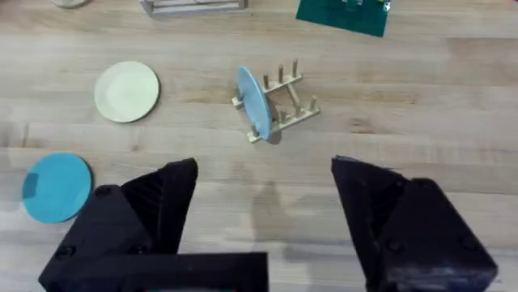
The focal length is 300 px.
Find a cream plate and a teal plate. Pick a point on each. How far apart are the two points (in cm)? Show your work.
Cream plate: pixel (128, 92), depth ≈ 52.5 cm
Teal plate: pixel (56, 188), depth ≈ 49.0 cm
Offset in the image plane ≈ 19.6 cm
Depth offset = 52.5 - 49.0 = 3.5 cm
Total distance = √(offset in the image plane² + depth offset²) = √(19.6² + 3.5²) = 19.9 cm
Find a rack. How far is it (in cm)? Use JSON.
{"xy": [278, 105], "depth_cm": 51.1}
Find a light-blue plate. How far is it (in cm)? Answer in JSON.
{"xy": [252, 103], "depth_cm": 45.8}
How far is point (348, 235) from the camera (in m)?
0.458
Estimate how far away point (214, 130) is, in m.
0.507
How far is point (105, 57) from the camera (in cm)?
54.8
